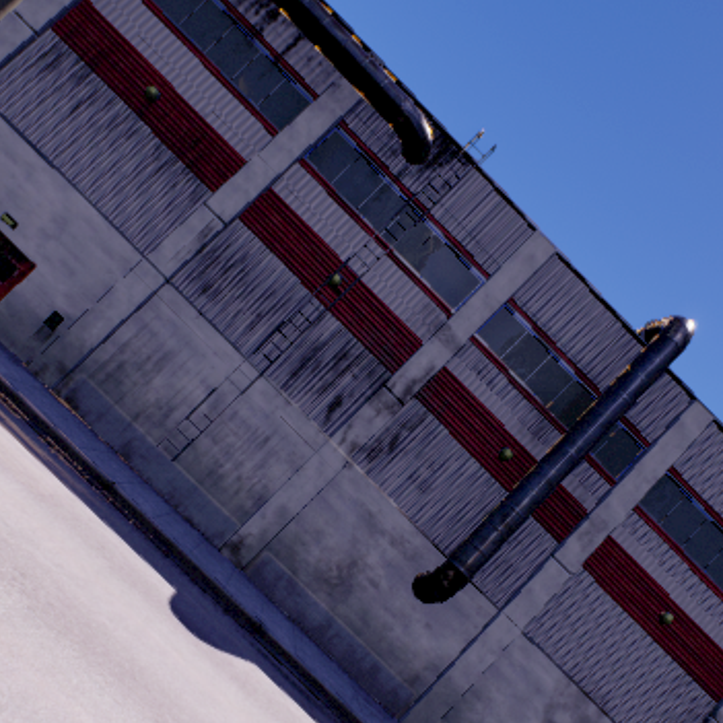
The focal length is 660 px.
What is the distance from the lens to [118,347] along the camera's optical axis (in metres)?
20.9

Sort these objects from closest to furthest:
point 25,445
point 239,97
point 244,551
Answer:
point 25,445, point 244,551, point 239,97

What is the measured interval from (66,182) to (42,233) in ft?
5.86

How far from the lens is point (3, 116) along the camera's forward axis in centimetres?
2159

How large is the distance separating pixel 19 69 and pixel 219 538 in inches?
618

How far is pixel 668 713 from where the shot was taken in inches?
819

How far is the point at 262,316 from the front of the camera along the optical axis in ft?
71.1

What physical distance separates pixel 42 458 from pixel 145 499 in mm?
4086

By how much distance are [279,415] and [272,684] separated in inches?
381

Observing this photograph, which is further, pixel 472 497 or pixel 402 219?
pixel 402 219

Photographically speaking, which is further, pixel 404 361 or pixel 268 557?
pixel 404 361

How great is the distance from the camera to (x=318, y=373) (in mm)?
21536

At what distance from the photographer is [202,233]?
2171 centimetres

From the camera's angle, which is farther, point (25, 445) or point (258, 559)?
point (258, 559)

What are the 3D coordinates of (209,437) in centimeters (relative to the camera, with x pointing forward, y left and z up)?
(2074, 481, -250)

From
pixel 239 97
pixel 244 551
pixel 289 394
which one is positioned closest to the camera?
pixel 244 551

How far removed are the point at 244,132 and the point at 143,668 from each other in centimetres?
1818

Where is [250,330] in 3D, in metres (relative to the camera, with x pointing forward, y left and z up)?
(21.53, 3.54, 0.84)

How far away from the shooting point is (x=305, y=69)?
23.4 m

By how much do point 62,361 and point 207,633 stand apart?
11.4m

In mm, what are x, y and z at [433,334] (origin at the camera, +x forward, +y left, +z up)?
(22030, -2371, 737)

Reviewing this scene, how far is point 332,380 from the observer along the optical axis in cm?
2156

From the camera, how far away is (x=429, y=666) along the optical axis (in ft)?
66.2
